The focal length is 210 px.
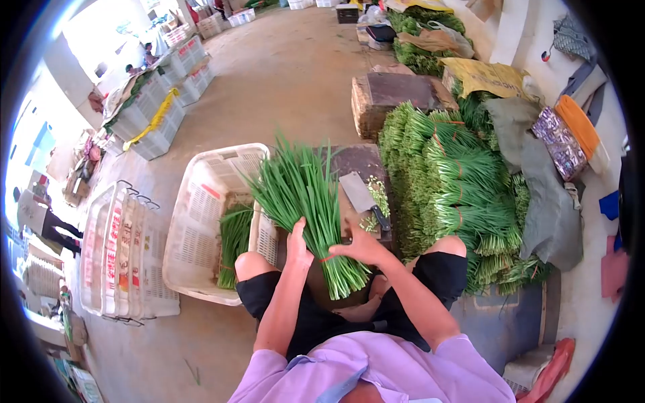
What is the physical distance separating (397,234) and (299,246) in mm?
624

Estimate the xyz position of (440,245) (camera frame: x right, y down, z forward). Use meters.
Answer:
(0.331, 0.118, 0.492)

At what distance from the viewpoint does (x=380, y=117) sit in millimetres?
1069

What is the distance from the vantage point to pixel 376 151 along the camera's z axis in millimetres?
871

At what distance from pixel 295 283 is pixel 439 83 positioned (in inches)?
56.75

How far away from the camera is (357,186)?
789 millimetres

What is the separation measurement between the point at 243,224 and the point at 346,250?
2.261 feet

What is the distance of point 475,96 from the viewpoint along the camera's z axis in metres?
0.82

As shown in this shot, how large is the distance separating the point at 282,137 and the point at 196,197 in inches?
26.85

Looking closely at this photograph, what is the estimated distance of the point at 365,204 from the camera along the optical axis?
0.74 metres

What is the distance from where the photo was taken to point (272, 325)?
41.9 centimetres

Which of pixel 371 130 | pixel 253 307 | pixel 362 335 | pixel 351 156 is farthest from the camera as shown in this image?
pixel 371 130

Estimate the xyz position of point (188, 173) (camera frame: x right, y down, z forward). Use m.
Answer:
(-0.668, -0.149, 0.882)

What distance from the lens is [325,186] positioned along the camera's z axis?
1.711ft

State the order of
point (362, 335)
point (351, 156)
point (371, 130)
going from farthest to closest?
point (371, 130), point (351, 156), point (362, 335)

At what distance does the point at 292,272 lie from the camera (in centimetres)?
48.4

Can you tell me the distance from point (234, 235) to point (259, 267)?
511 millimetres

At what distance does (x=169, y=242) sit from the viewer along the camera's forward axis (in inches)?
28.52

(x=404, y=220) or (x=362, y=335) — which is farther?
(x=404, y=220)

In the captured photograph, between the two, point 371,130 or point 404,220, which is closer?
point 404,220

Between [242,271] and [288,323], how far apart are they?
7.90 inches

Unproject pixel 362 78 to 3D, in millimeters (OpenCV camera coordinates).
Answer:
(255, -769, 1083)

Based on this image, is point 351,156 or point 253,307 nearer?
point 253,307
